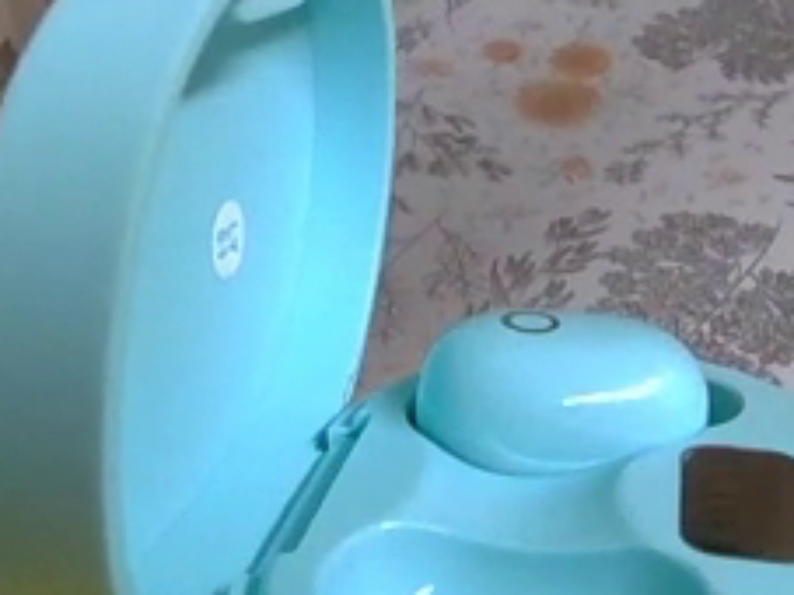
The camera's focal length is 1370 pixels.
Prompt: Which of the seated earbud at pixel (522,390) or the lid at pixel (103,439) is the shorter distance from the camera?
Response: The lid

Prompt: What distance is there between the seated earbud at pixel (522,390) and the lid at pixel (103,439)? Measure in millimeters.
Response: Approx. 38 mm

